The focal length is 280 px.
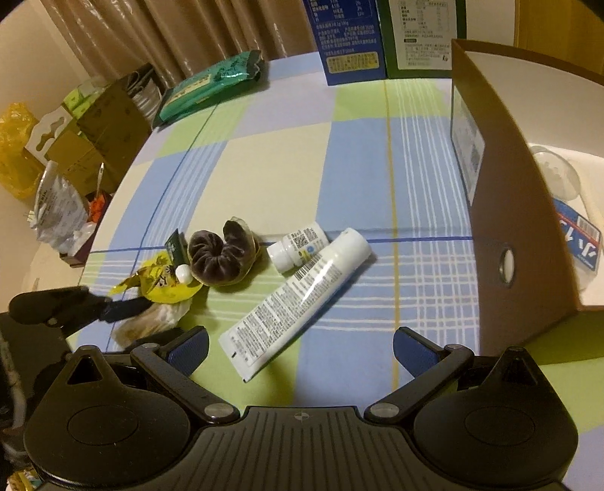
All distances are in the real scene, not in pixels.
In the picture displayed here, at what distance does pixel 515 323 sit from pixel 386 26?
37.9 cm

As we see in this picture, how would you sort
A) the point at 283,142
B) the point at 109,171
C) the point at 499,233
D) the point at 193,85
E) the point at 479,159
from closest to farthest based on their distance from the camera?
1. the point at 499,233
2. the point at 479,159
3. the point at 283,142
4. the point at 193,85
5. the point at 109,171

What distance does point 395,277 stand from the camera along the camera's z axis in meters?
0.21

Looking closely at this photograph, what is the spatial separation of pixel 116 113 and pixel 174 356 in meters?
1.22

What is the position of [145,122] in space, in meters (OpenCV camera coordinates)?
(-0.710, -0.651, 1.058)

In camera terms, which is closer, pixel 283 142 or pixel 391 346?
pixel 391 346

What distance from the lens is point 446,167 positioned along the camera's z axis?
0.794 feet

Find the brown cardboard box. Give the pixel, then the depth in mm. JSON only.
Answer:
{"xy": [520, 188], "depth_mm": 104}

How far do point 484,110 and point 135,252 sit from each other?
1.234 feet

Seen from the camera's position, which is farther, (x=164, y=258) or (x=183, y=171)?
(x=183, y=171)

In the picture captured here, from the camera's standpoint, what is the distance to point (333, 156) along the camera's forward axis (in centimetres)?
28.7

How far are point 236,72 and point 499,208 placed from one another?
1.450 feet

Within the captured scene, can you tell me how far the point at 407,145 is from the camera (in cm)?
26.8

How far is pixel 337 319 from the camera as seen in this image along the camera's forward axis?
0.672 ft

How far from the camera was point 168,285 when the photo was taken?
0.24m

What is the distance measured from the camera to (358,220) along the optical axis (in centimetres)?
24.1

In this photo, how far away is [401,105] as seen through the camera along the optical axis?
0.998 ft

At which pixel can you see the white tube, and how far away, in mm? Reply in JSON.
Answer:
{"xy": [298, 298], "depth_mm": 203}

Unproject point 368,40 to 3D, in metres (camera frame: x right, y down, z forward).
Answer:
(0.095, -0.303, 0.291)
